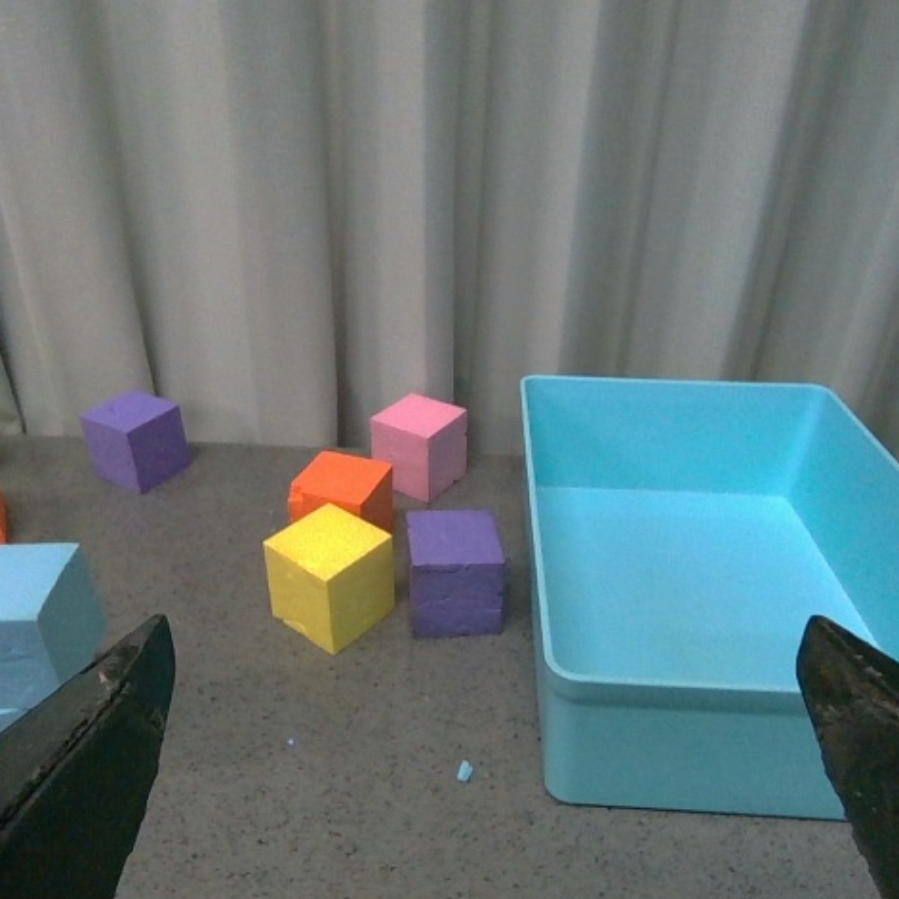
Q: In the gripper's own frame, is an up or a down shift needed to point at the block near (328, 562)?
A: down
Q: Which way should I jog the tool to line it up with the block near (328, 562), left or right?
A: left
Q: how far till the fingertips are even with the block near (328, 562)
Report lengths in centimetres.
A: roughly 29.7 cm
